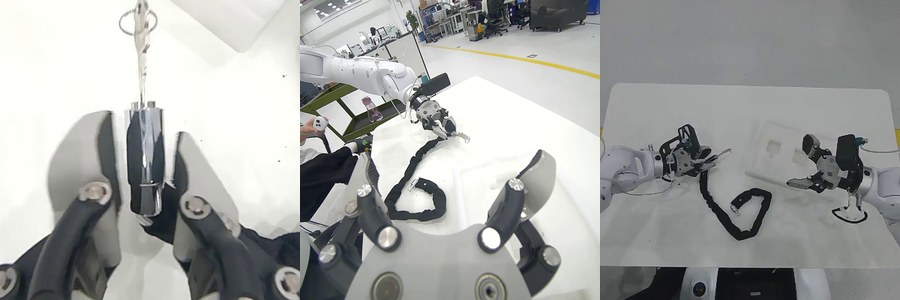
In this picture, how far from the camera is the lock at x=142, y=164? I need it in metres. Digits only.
0.118
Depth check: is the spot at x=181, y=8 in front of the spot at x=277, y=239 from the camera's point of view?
no
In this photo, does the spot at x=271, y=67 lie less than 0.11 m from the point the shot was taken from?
no
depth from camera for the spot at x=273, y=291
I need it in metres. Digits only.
0.070
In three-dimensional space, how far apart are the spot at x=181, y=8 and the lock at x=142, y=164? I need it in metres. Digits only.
0.134
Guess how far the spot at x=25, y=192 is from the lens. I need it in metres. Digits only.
0.150
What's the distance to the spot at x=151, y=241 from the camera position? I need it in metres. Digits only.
0.156
